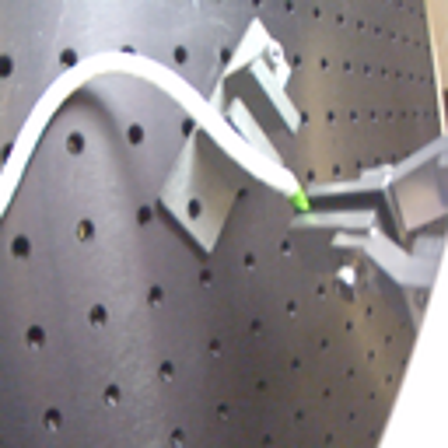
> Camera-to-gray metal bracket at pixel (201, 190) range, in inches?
roughly 6.0 in
